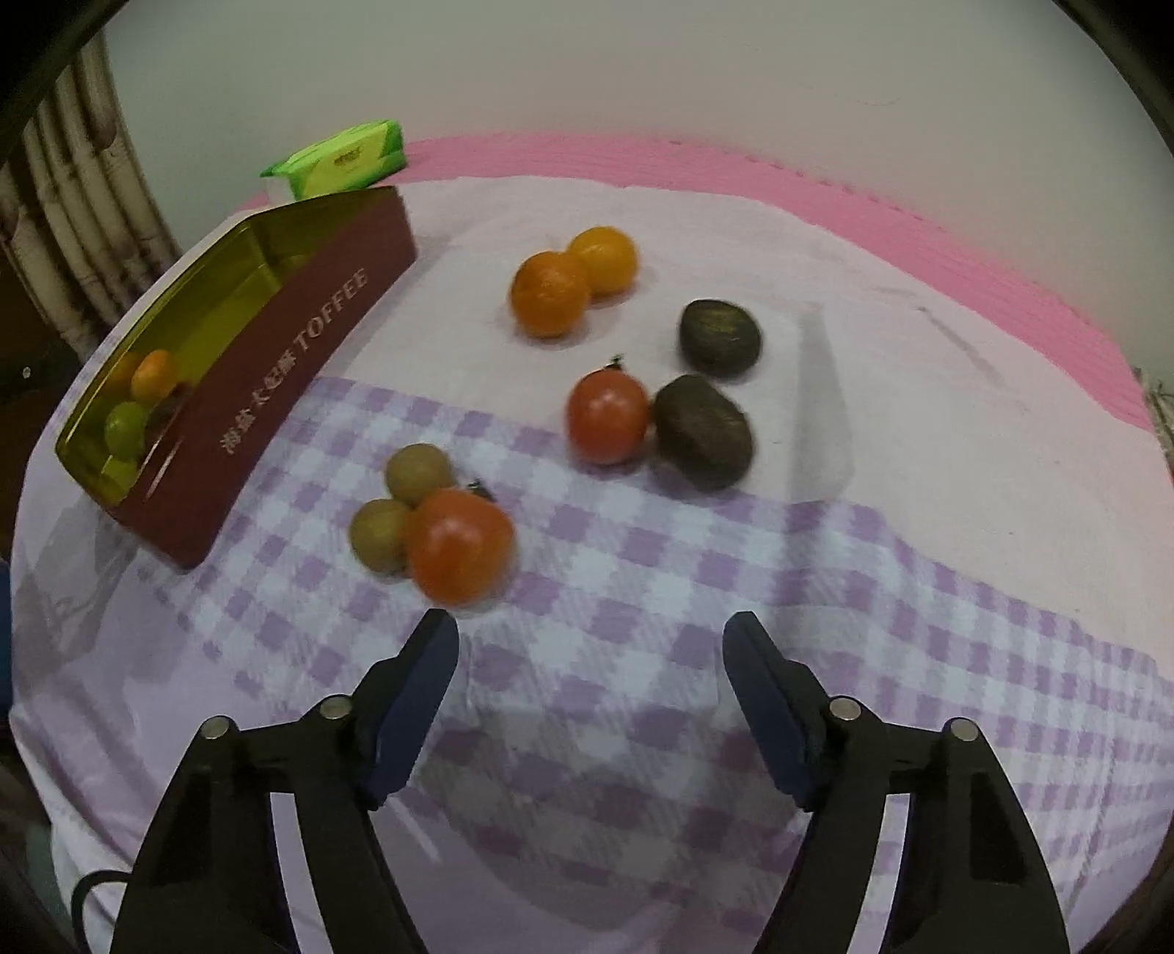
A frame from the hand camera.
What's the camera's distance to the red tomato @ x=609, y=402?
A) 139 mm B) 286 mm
A)
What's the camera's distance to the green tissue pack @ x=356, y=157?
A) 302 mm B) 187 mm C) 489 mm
A)
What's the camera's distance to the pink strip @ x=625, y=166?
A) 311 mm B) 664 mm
A)
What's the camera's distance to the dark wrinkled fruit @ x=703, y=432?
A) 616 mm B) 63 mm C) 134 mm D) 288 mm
C)
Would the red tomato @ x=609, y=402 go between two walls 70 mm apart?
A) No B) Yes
B)
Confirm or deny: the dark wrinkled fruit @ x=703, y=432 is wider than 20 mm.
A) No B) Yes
B)
